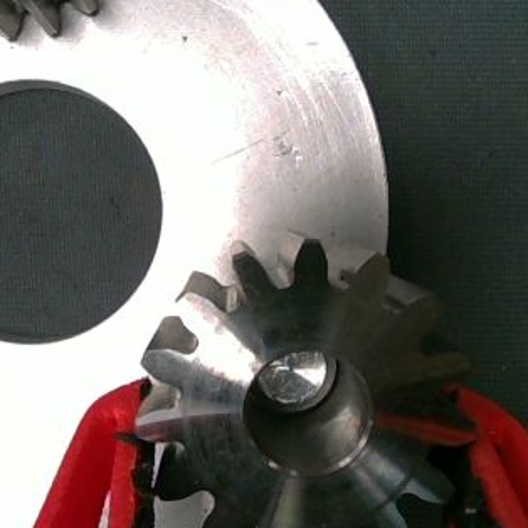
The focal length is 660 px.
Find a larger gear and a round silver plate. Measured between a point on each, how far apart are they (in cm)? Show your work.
Larger gear: at (296, 406), depth ≈ 8.1 cm
Round silver plate: at (211, 49), depth ≈ 12.7 cm
Gap in the image plane ≈ 5.9 cm
Depth gap = 12.7 - 8.1 = 4.6 cm
Total distance = √(gap in the image plane² + depth gap²) = √(5.9² + 4.6²) = 7.5 cm
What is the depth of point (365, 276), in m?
0.08
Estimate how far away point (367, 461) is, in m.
0.07
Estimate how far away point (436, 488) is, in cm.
8.0
